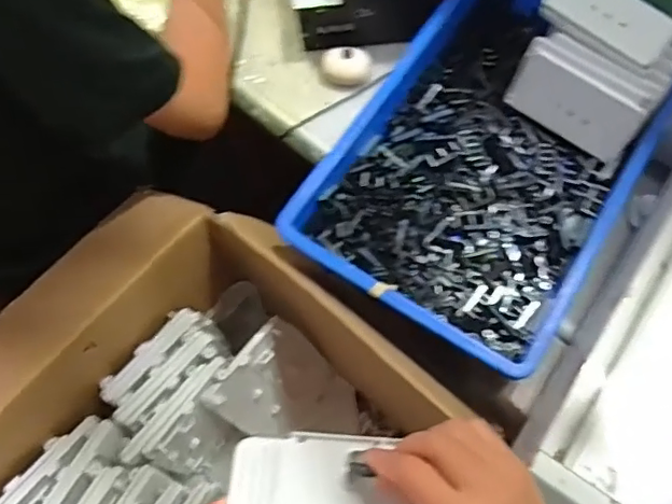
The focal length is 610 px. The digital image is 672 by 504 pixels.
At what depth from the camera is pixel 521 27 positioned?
0.721 metres

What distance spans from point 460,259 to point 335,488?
329 mm

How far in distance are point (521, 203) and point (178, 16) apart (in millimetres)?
445

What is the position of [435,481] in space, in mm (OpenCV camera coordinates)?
(57, 130, 339)

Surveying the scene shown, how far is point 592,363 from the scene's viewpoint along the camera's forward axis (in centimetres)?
48.0

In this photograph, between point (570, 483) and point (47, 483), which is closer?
point (570, 483)

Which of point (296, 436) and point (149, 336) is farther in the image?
point (149, 336)

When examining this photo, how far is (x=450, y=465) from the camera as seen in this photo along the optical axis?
34.5 centimetres

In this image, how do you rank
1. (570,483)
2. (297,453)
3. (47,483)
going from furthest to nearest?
(47,483) → (570,483) → (297,453)

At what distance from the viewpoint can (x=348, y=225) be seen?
65.8 centimetres

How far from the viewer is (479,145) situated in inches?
27.03

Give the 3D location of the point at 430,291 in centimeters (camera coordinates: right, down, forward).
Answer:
(10.3, 4.2, 65.2)

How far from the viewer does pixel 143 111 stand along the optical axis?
683 mm

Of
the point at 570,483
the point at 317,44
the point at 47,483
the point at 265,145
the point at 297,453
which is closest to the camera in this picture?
the point at 297,453

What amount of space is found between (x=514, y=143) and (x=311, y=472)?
468mm

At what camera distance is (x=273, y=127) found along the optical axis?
29.44 inches

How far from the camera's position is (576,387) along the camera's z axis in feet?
1.568

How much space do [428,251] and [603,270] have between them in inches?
7.40

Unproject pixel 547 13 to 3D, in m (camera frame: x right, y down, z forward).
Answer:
(0.234, -0.263, 0.656)

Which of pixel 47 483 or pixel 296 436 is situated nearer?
pixel 296 436

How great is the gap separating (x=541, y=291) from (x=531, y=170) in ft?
0.478

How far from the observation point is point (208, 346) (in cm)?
70.6

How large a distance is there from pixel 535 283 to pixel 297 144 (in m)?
0.329
